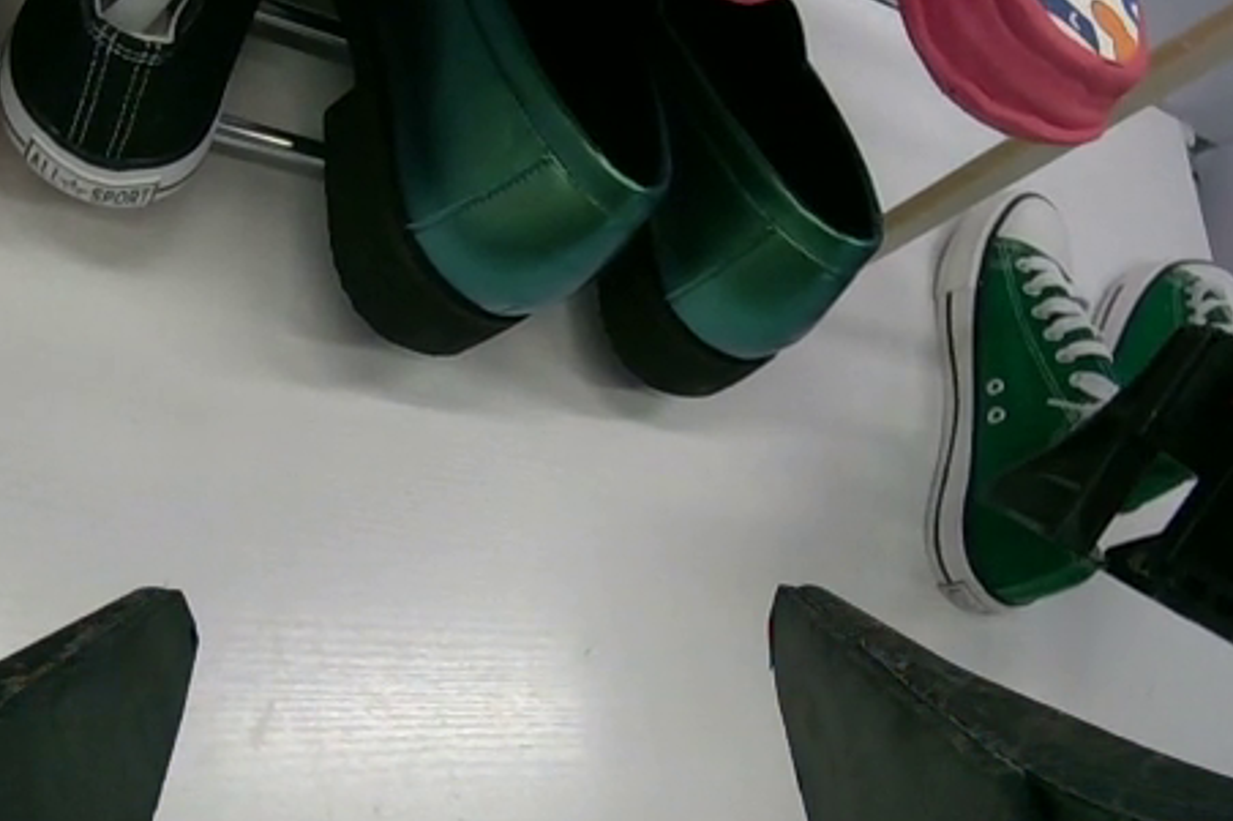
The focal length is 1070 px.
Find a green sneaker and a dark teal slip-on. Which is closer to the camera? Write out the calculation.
Green sneaker: pixel (1024, 353), depth ≈ 55.0 cm
Dark teal slip-on: pixel (497, 159), depth ≈ 32.2 cm
Depths: 32.2 < 55.0
Closer: dark teal slip-on
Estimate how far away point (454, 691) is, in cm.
39.5
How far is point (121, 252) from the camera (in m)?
0.375
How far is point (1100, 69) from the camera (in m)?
0.287
